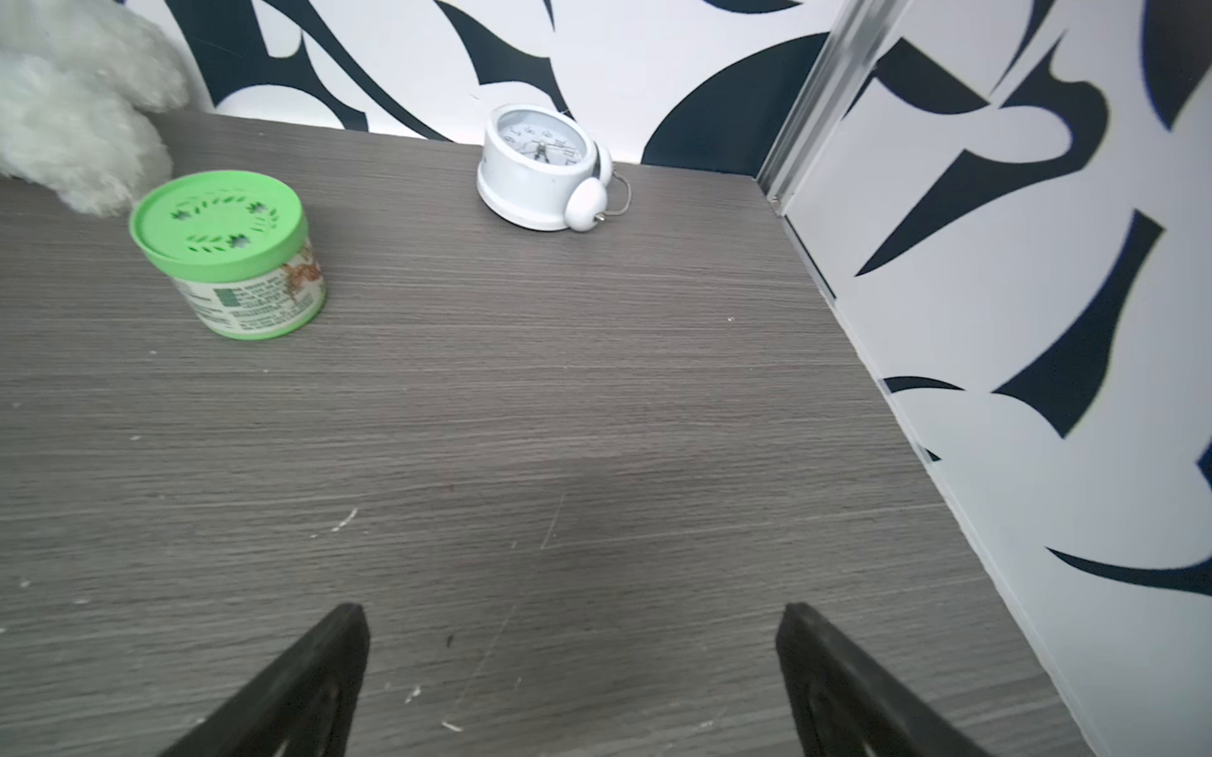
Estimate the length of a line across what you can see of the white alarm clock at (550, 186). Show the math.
Real size ≈ 9.1 cm
Opposite edges: (541, 230), (565, 116)
Size in pixels = √((565 − 541)² + (230 − 116)²) = 116 px
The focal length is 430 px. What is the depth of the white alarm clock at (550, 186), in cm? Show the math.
Depth = focal length × real size / size in pixels = 430 × 9.1 / 116 = 33.7 cm
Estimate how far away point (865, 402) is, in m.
0.302
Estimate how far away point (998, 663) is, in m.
0.215
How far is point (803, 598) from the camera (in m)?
0.213
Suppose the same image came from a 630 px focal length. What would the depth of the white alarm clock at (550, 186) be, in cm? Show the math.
Depth = focal length × real size / size in pixels = 630 × 9.1 / 116 = 49.4 cm
